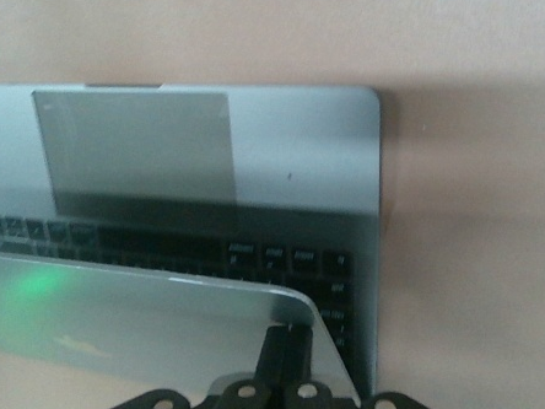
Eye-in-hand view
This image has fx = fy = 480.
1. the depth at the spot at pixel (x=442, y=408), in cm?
28.7 centimeters
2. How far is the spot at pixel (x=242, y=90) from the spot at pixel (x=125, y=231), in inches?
5.1 inches
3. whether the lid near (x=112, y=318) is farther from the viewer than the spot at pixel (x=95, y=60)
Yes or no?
no
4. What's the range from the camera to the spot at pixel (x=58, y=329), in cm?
26.7 centimeters
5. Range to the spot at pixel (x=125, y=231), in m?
0.321 meters
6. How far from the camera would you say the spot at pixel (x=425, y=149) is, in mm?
238 millimeters
